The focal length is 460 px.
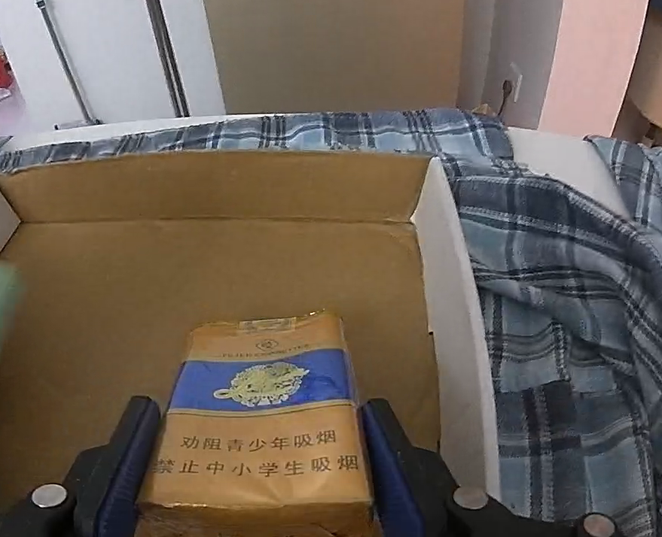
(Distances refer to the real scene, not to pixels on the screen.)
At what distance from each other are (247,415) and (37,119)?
6.348 feet

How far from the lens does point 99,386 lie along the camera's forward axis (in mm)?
168

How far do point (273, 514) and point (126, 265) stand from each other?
0.534 feet

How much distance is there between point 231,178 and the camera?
0.214 meters

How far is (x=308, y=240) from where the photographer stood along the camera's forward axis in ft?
0.728

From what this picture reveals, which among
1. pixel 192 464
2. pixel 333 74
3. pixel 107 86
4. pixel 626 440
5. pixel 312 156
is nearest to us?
pixel 192 464

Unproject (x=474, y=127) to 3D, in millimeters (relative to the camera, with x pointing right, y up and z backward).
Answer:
(100, 95, -296)

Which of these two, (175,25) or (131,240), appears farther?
(175,25)

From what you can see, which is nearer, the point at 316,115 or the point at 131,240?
the point at 131,240

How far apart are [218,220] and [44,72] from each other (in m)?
1.655

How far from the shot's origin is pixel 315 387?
11.9cm

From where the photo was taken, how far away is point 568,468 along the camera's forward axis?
14.7 centimetres

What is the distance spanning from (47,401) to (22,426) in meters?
0.016

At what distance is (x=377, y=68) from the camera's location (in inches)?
35.80

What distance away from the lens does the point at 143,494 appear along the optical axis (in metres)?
0.082

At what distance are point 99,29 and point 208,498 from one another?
1.637m

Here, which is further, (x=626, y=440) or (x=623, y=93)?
(x=623, y=93)

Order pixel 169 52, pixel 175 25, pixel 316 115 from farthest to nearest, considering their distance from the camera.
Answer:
pixel 175 25 → pixel 169 52 → pixel 316 115

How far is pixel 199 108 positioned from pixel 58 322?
1.503 meters

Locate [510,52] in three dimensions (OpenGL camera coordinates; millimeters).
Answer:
(548, 629, -1188)

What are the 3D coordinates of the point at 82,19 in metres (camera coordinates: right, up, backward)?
(-0.794, 0.862, -1.230)

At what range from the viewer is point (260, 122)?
0.299 meters

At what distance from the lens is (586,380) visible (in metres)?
0.171
